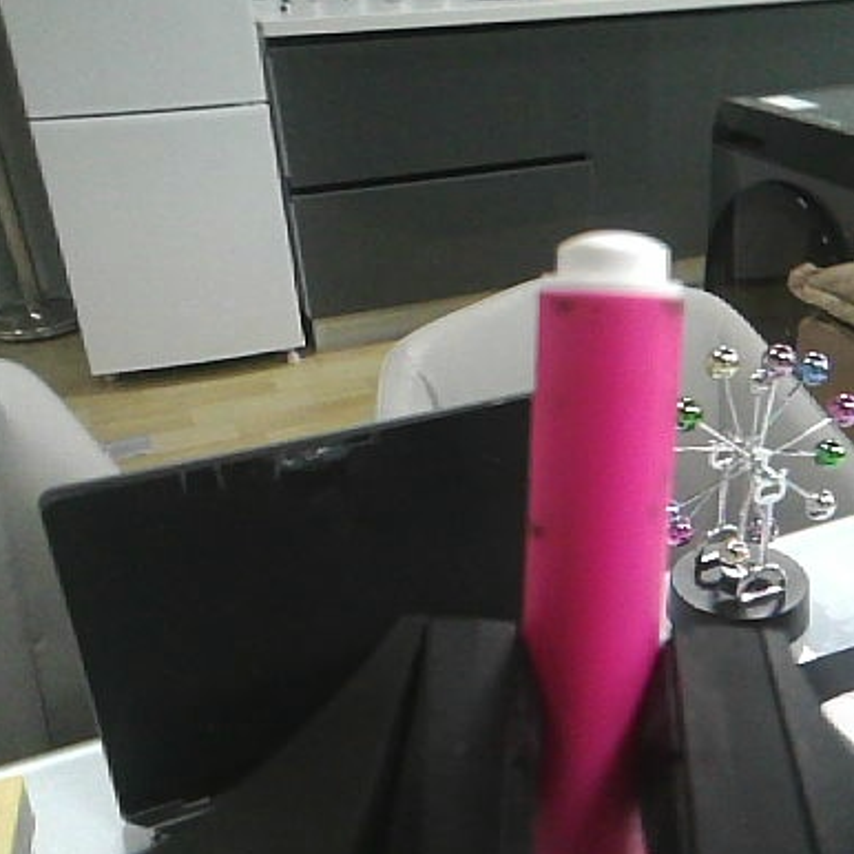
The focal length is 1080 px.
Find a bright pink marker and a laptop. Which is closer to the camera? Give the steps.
Bright pink marker: at (611, 306), depth ≈ 9.8 cm
Laptop: at (231, 582), depth ≈ 62.3 cm
Depths: 9.8 < 62.3
Answer: bright pink marker
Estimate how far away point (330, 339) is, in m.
3.366
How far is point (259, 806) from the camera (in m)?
0.078
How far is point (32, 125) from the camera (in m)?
2.748
